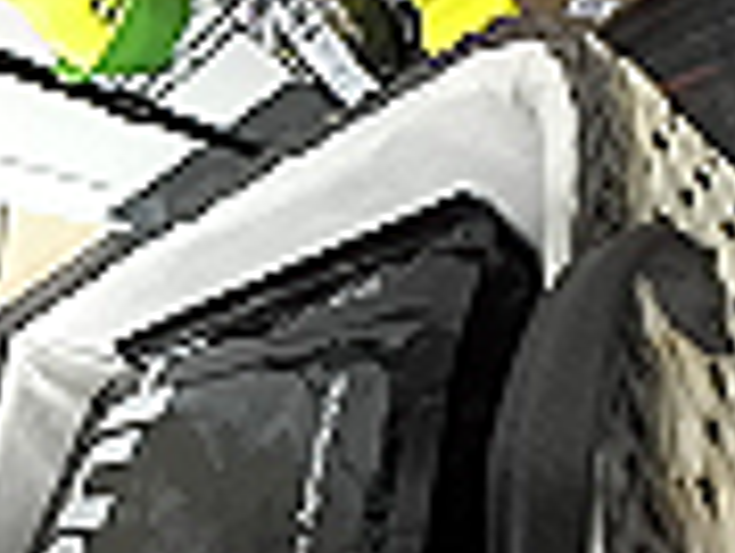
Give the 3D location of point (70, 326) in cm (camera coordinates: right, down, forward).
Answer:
(-16.8, 2.8, 41.2)

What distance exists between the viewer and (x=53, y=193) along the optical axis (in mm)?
1920

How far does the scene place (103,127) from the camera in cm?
165.3

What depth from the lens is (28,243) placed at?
2813 millimetres

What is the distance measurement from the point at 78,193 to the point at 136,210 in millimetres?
159

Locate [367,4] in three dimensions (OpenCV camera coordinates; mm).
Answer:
(0, -376, 986)

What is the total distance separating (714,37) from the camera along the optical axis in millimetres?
927

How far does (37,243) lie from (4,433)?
8.437 ft

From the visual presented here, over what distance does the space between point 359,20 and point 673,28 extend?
431 mm

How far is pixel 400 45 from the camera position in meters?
0.995

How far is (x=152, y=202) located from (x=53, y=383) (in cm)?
163.4

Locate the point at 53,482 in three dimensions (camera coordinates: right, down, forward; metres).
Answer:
(-0.175, 0.115, 0.407)

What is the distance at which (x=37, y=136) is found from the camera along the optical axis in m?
1.671

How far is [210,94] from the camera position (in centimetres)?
155.6

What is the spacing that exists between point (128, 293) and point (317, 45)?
2.321 feet

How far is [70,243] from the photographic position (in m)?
2.497

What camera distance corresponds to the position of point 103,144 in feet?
5.624
